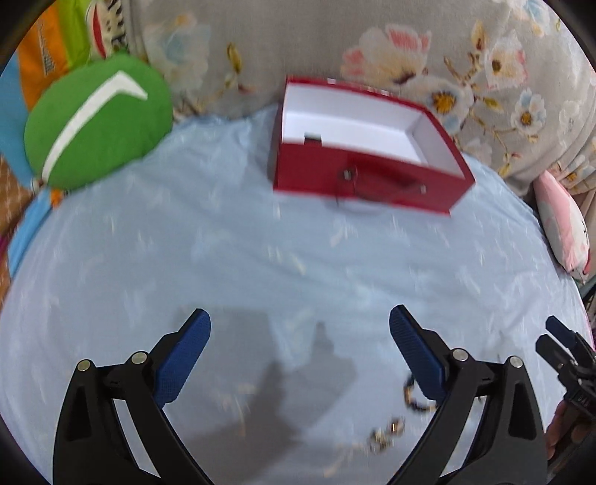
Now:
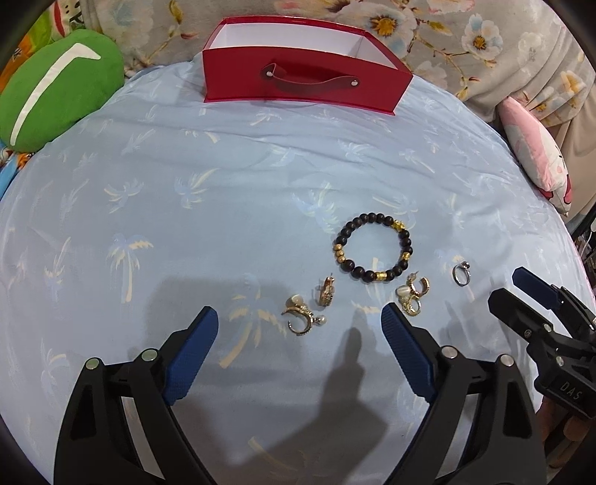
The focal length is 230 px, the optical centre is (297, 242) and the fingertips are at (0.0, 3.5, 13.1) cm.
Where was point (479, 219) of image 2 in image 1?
[507, 338]
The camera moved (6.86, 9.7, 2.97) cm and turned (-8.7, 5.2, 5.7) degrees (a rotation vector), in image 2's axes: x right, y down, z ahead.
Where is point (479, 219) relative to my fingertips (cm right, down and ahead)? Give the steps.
Match in image 1: (507, 338)
Lens distortion: too large to triangulate
Depth by eye ~ 21.6 cm
Right of the camera ~ 22.2 cm
Down from the camera ~ -2.7 cm
Offset = (right, down, depth) - fingertips = (22.2, -2.7, 21.6) - (0.0, 3.5, 13.1) = (22.2, -6.2, 8.5) cm
Between the fingers? no
